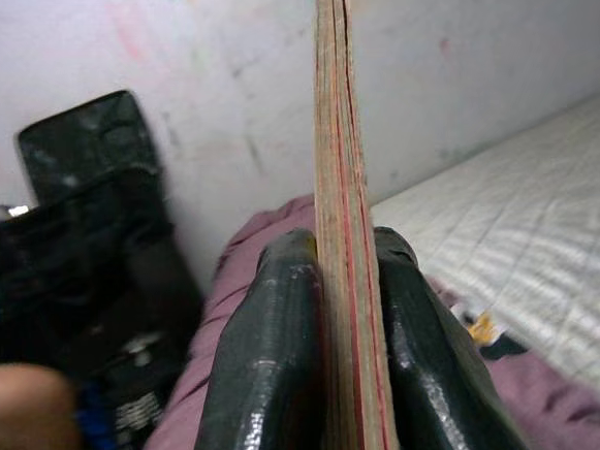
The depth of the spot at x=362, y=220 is 8 cm.
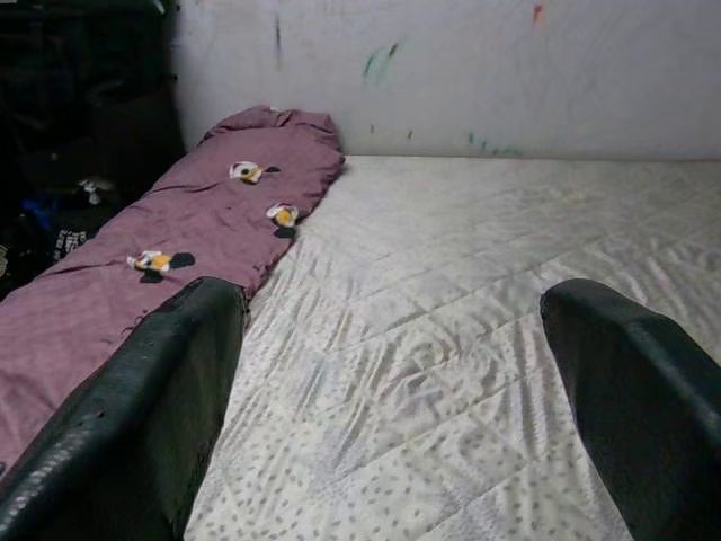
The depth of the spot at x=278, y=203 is 109 cm.
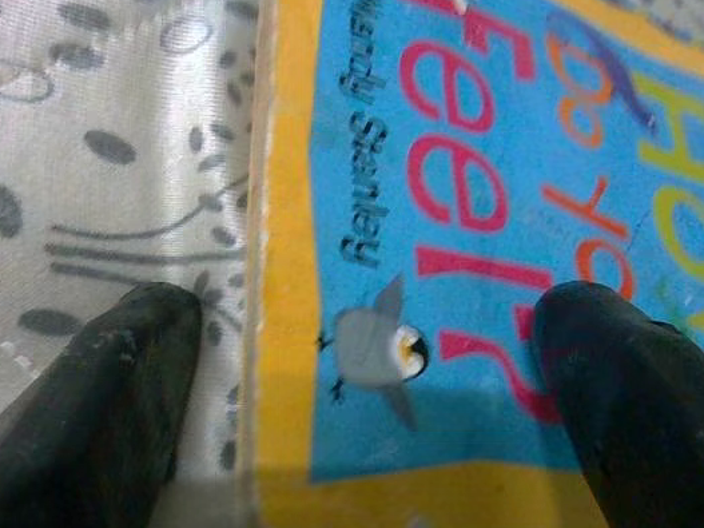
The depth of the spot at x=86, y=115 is 10 cm.
